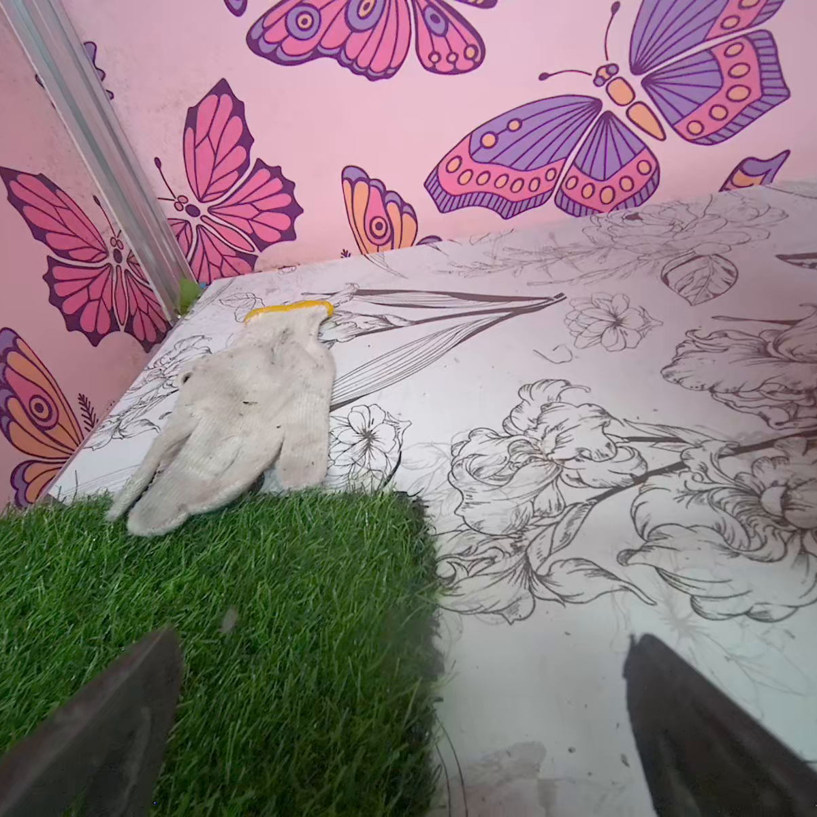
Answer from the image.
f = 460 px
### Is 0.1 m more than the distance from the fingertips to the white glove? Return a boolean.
False

